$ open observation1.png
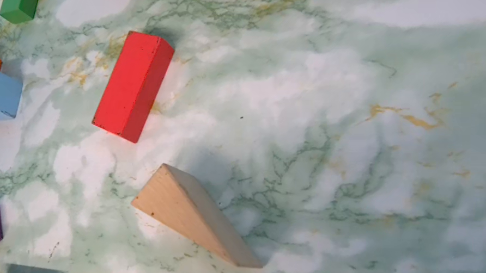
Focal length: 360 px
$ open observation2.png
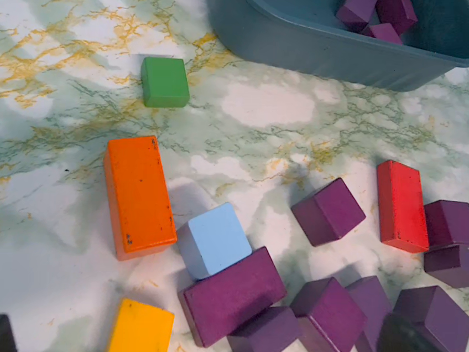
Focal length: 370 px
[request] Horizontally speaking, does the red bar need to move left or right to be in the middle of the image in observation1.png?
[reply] right
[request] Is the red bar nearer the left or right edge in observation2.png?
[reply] right
